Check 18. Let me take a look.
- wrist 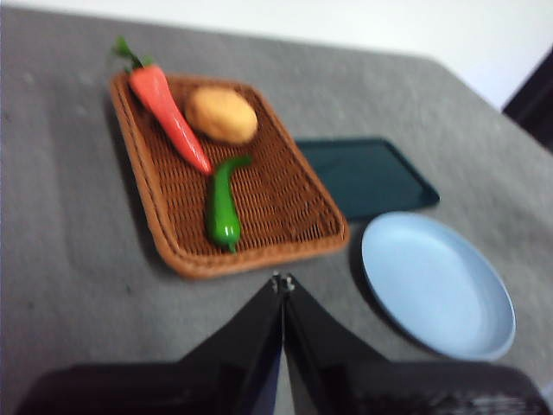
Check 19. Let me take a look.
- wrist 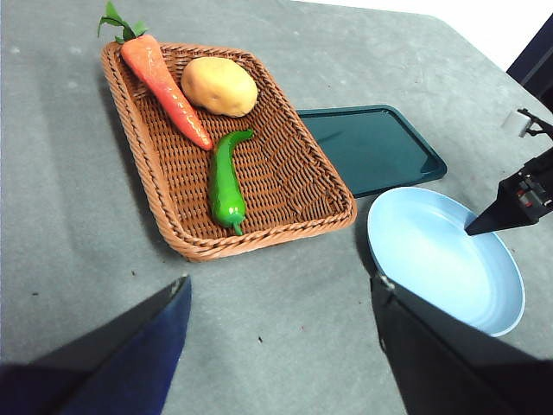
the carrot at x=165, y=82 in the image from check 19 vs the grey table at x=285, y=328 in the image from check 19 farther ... the carrot
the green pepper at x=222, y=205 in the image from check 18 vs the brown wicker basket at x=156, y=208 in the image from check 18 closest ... the brown wicker basket
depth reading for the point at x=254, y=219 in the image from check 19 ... 0.403 m
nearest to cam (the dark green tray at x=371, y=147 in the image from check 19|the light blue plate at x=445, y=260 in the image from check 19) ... the light blue plate
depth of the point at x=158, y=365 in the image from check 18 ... 0.057 m
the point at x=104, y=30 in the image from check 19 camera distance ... 0.540 m
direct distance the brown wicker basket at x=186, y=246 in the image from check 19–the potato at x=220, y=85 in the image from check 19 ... 0.223 m
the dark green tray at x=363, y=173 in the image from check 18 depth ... 0.589 m
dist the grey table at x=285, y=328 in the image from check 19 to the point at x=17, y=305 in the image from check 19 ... 0.210 m
